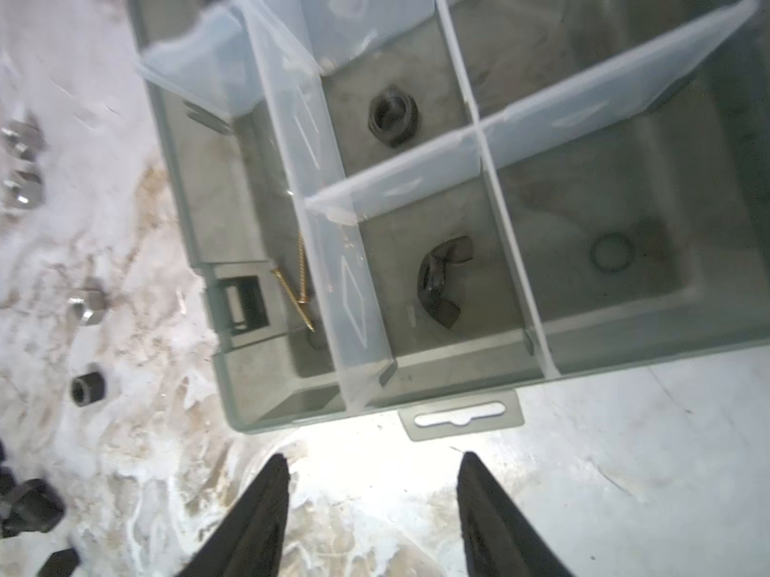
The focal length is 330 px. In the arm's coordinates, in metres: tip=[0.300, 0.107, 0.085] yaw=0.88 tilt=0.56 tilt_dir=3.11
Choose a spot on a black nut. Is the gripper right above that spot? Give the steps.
Black nut: pixel (391, 111)
Where the gripper would land: (423, 389)
Offset right in the picture ≈ -0.015 m
Offset up in the picture ≈ 0.128 m
Picture right, in the arm's axes = (cos(yaw), sin(yaw)) = (cos(0.88), sin(0.88)) = (0.637, 0.771)
Picture up, in the arm's axes = (-sin(yaw), cos(yaw)) = (-0.771, 0.637)
Move = offset right × picture right + offset up × picture up = -0.015 × (0.637, 0.771) + 0.128 × (-0.771, 0.637) = (-0.108, 0.070) m
New position = tip + move = (0.300, 0.107) + (-0.108, 0.070) = (0.192, 0.177) m
Distance to move = √((-0.108)² + 0.070²) = 0.129 m
Lined up (within 0.02 m)? 0.129 ≥ 0.02, so no
